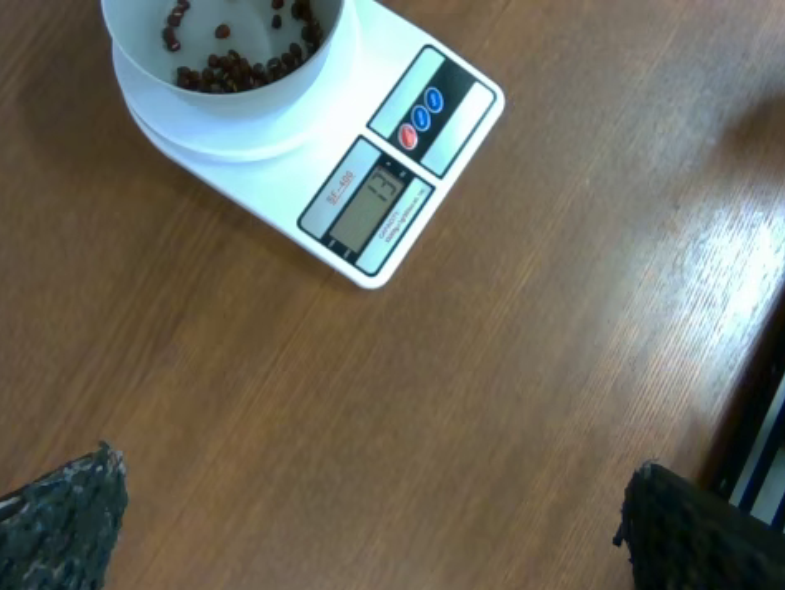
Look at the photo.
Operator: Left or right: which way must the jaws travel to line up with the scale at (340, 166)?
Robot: left
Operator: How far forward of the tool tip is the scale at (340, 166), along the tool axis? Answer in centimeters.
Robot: around 24.8 cm
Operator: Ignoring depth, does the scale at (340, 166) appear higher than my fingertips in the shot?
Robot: yes
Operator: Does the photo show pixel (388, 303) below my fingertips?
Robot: no
